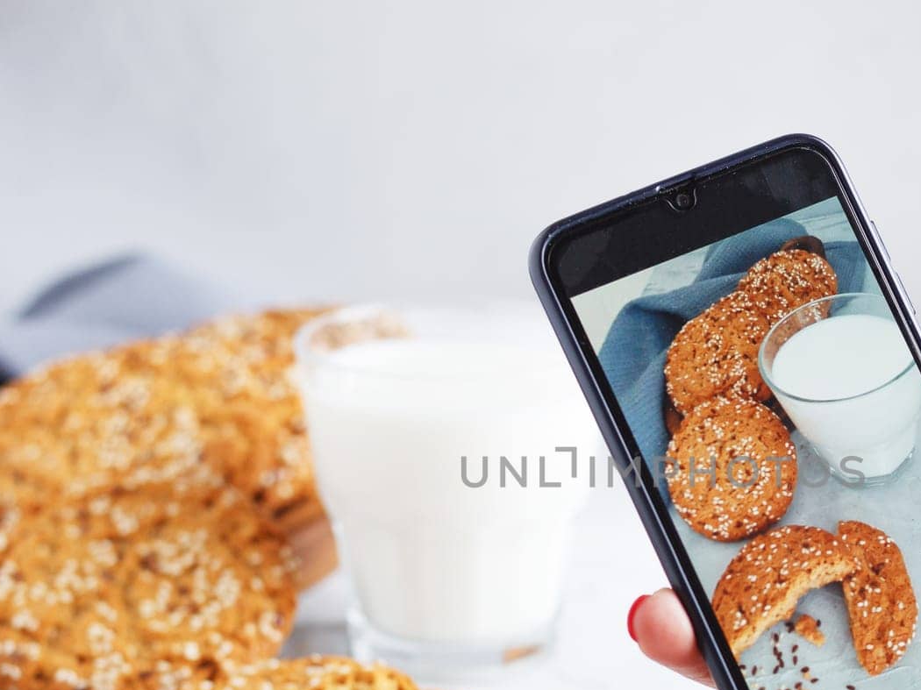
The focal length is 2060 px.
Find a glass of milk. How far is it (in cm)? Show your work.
Position in the image: (446, 480)
Edge pixels: (416, 311), (477, 673)
Apparent size = sqrt((477 - 416)^2 + (673 - 311)^2) = 367 px
True size: about 9.6 cm
Depth = focal length * true size / apparent size = 2060 * 9.6 / 367 = 53.9 cm
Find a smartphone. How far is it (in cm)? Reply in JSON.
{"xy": [823, 511], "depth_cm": 42.0}
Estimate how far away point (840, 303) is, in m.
0.42
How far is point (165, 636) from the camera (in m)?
0.53
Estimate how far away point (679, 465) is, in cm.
41.9
